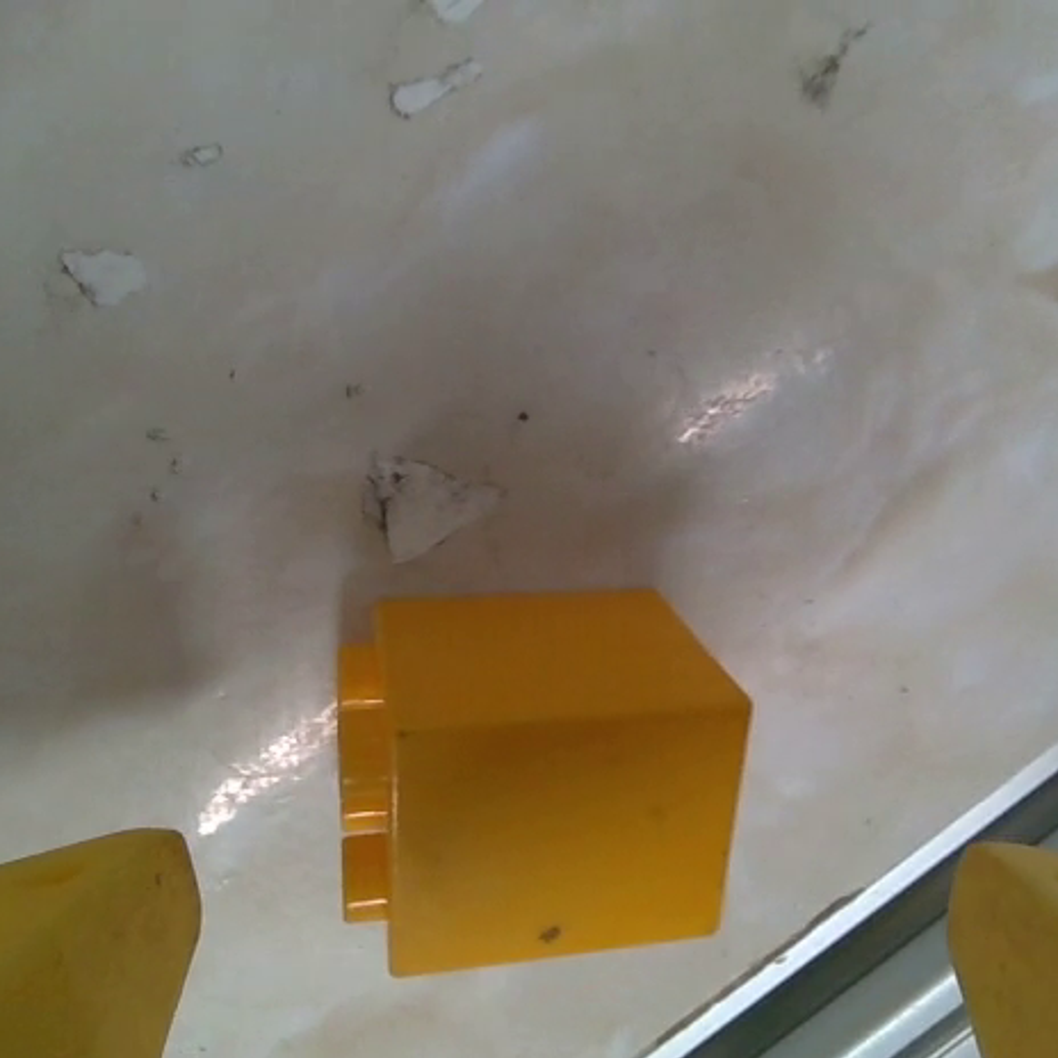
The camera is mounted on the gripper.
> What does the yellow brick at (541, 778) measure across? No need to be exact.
4 centimeters
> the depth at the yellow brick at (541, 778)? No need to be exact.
9 centimeters
